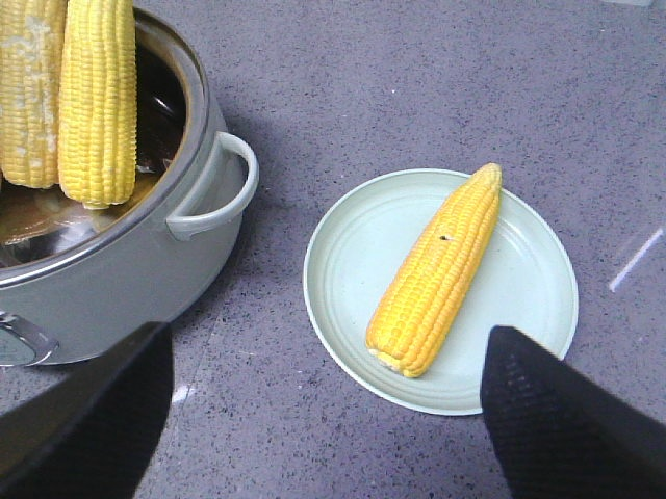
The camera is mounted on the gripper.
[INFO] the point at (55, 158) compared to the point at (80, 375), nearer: The point at (80, 375)
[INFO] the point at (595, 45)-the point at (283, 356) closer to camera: The point at (283, 356)
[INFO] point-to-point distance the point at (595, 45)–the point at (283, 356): 458 mm
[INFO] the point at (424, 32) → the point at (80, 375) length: 553 mm
